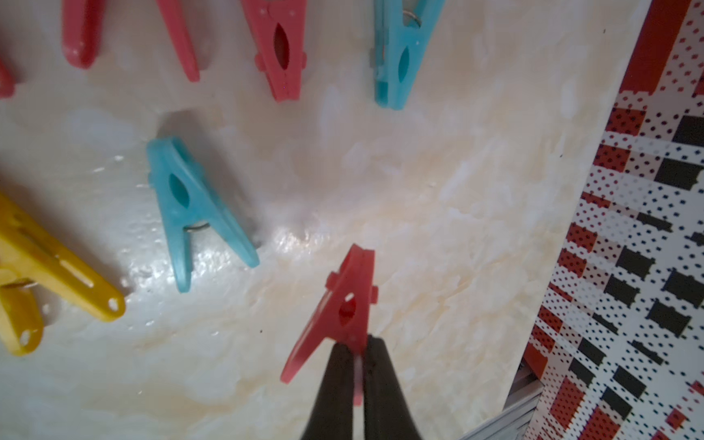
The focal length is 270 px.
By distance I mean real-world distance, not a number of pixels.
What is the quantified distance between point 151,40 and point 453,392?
31.2 cm

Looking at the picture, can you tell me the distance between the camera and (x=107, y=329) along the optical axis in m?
0.114

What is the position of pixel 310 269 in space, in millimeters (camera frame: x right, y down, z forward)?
(-21, 23, 140)

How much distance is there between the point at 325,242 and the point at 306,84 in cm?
6.8

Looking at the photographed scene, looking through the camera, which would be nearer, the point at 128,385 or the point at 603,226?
the point at 128,385

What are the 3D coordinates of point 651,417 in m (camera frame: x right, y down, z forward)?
(0.283, 0.174, 0.263)

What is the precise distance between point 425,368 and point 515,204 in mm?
138

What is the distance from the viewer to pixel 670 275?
23.0 centimetres

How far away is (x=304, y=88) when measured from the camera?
0.342 feet

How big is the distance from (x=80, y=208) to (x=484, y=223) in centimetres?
19.9

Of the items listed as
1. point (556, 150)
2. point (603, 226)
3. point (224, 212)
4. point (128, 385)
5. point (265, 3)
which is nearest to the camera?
point (265, 3)

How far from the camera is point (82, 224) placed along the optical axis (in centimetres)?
9.5

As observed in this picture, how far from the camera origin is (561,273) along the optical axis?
315 mm

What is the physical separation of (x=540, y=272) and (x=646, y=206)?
0.108 metres

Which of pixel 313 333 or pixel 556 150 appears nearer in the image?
pixel 313 333

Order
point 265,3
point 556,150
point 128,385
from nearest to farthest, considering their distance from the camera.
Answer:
point 265,3
point 128,385
point 556,150

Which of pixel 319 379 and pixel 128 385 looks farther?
pixel 319 379

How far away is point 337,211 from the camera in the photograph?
0.435 ft

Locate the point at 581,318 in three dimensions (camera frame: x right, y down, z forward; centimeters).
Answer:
(25.4, 10.1, 30.5)

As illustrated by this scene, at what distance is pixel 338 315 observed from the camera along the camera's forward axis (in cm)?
8.9

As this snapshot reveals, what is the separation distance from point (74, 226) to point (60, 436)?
0.098 metres

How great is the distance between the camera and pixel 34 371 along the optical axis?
0.110 meters

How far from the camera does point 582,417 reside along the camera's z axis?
12.79 inches
